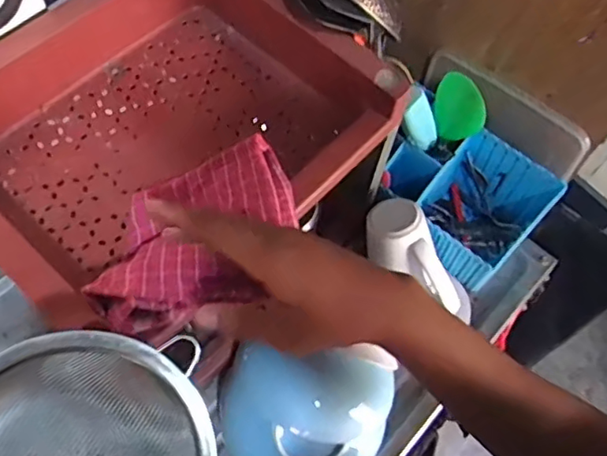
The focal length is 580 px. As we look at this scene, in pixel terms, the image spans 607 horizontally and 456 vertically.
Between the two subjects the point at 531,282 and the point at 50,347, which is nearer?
the point at 50,347

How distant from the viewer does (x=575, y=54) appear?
21.77 inches

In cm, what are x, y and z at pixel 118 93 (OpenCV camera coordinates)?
(-18.8, -13.6, 59.0)

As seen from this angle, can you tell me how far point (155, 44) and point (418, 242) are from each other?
35.2 centimetres

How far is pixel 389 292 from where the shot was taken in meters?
0.38

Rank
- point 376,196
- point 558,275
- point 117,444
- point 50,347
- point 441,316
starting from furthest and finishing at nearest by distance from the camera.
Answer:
point 558,275
point 376,196
point 441,316
point 117,444
point 50,347

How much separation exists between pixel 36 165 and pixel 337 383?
0.35 metres

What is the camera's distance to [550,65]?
0.58m

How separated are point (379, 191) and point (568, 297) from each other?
0.36m

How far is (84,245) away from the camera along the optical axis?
1.687ft

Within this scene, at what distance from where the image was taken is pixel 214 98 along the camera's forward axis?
0.60m

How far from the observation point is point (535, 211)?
0.68m

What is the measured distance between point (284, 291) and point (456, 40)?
1.370 ft

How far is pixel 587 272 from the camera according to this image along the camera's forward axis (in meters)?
0.78

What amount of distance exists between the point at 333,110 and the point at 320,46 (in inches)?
2.59

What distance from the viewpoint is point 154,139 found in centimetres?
57.4

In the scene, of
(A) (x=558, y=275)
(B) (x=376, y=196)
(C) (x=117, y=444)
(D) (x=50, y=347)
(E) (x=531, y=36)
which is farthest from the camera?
(A) (x=558, y=275)

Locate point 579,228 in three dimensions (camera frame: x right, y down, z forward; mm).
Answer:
(346, 0, 729)

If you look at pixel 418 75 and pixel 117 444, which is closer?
pixel 117 444

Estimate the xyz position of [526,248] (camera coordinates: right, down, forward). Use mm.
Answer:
(291, 27, 757)

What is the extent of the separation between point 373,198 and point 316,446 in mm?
286

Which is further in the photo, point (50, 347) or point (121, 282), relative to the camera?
point (121, 282)

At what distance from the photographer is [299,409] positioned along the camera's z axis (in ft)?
1.92
